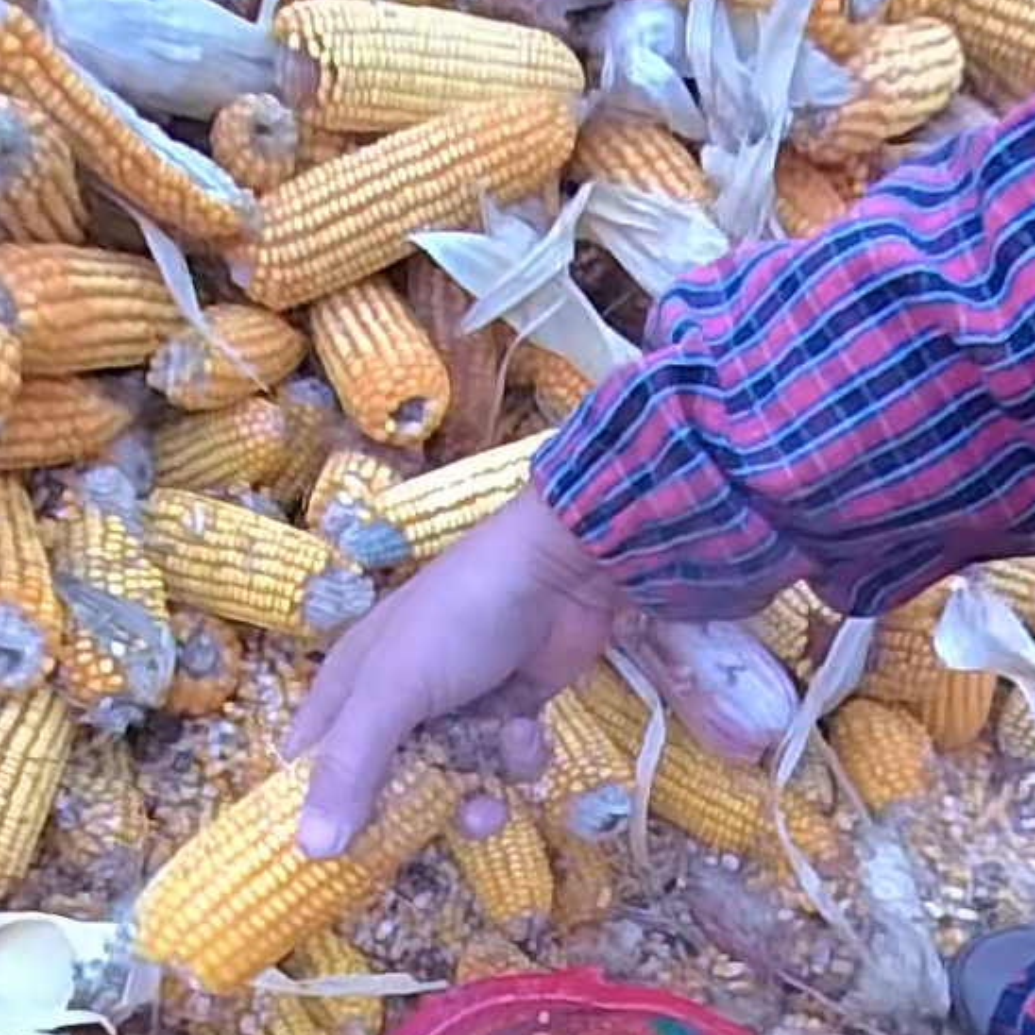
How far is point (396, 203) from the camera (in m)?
0.52
